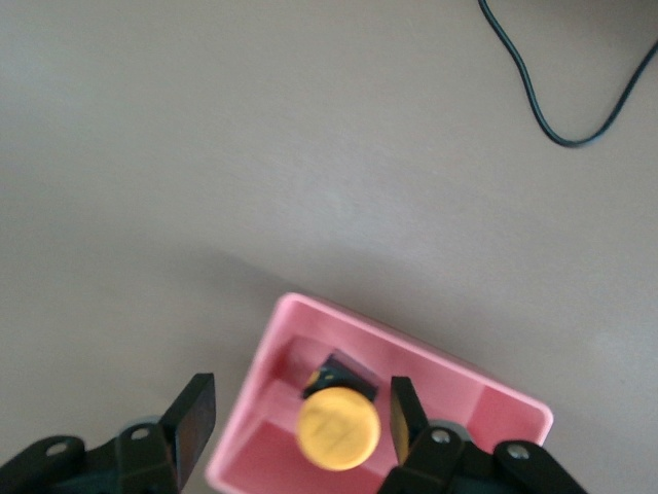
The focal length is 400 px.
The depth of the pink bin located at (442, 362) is 8 inches.
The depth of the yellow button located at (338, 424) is 7 inches.
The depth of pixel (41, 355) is 11 inches.
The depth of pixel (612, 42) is 10 inches.
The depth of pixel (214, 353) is 11 inches.
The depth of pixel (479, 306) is 10 inches.
